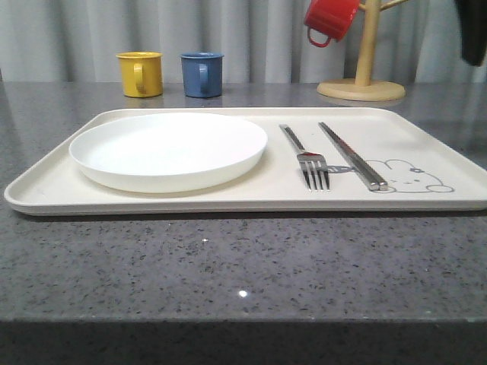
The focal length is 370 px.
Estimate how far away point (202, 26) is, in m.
0.80
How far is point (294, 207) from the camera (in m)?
0.26
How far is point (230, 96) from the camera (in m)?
0.78
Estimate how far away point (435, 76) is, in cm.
76.9
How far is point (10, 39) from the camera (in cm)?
74.1
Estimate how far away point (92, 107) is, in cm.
86.6
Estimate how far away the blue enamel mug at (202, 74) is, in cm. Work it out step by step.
Real span ≈ 6.4 cm
Opposite edges: (183, 74), (221, 74)
Span in pixels = 221 - 183 = 38 px
Distance from the camera = focal length × real span / span in pixels = 370 × 6.4 / 38 = 62.3 cm
